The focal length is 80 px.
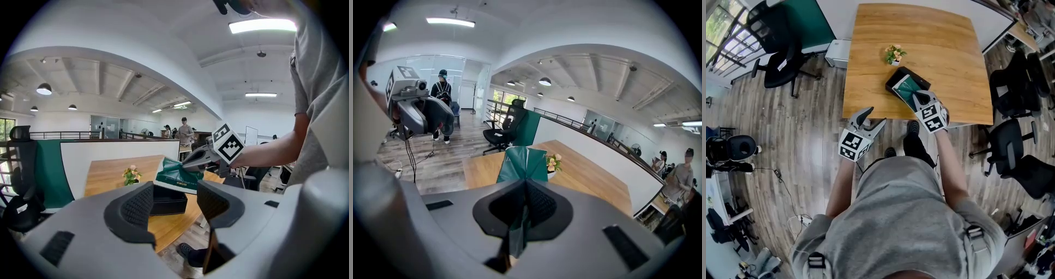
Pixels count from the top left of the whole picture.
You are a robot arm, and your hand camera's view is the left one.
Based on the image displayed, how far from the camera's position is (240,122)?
138.52 inches

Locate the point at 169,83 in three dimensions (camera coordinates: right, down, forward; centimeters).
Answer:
(-8.6, -119.8, 153.1)

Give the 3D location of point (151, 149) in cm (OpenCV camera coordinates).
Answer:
(-35.1, 15.2, 124.6)

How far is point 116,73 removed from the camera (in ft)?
8.431

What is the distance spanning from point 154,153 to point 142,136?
191.1 cm

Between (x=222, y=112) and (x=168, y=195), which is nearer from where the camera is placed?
(x=168, y=195)

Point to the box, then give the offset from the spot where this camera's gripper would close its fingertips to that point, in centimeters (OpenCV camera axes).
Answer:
(170, 201), offset (-2.2, 19.6, 17.7)

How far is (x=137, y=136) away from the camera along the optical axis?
3510 millimetres

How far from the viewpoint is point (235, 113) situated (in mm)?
3620

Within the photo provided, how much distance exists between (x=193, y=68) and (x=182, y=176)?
280.2 centimetres

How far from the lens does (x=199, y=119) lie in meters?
4.964

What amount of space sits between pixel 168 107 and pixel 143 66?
13.709ft

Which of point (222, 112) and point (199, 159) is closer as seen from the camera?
point (199, 159)

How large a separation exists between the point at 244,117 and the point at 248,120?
10.37 inches

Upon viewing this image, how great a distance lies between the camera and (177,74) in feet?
4.979

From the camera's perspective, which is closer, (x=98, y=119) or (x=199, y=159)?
(x=199, y=159)

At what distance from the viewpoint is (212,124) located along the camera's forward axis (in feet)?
14.713

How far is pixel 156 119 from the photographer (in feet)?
18.817

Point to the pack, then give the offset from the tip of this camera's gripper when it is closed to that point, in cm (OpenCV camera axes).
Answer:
(177, 173), offset (0.3, 5.2, 13.2)
